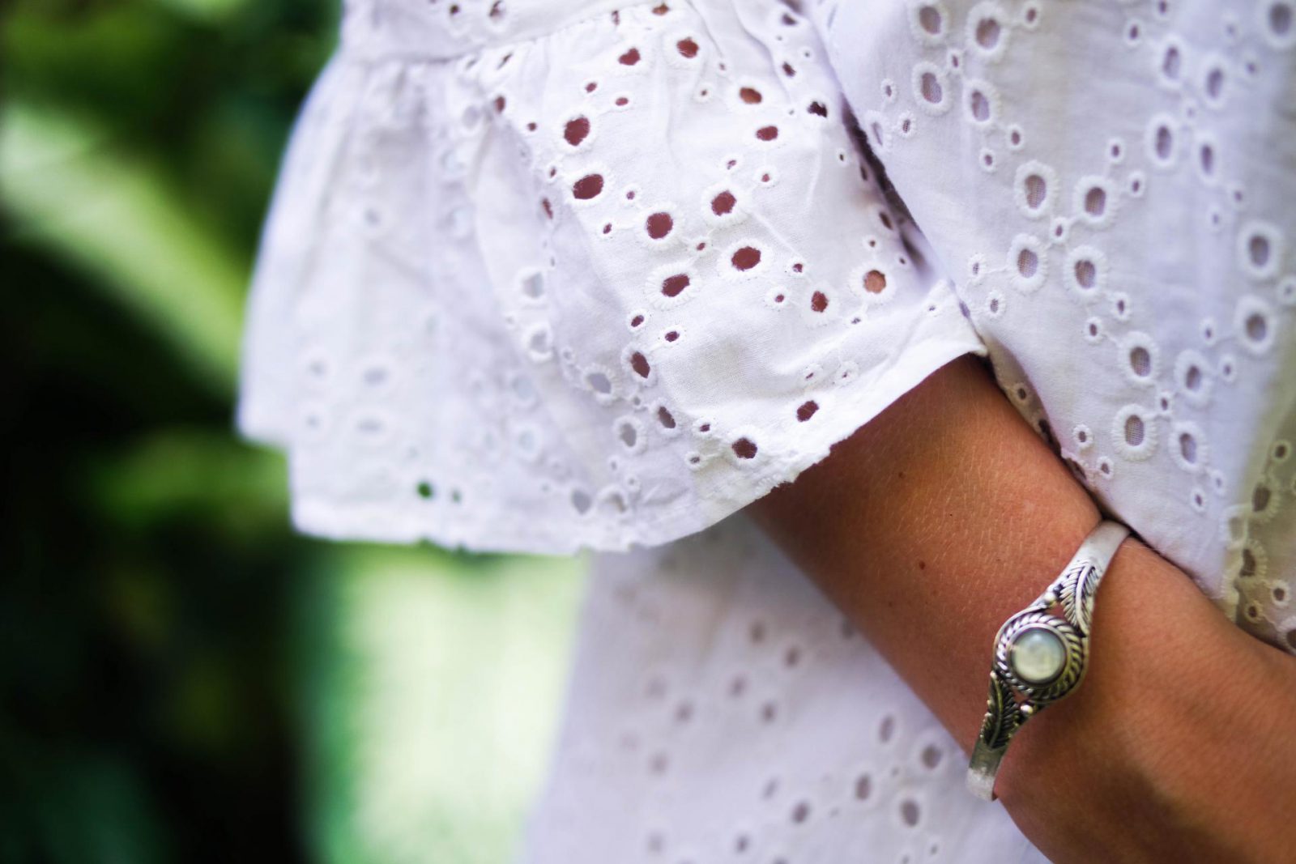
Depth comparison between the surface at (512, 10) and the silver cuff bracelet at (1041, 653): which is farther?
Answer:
the surface at (512, 10)
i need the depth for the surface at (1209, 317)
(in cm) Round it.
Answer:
24 cm
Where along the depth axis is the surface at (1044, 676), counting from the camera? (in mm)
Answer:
242 mm
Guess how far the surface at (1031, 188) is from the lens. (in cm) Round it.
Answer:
26 cm
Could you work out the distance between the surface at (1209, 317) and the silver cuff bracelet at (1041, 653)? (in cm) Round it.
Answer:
7 cm
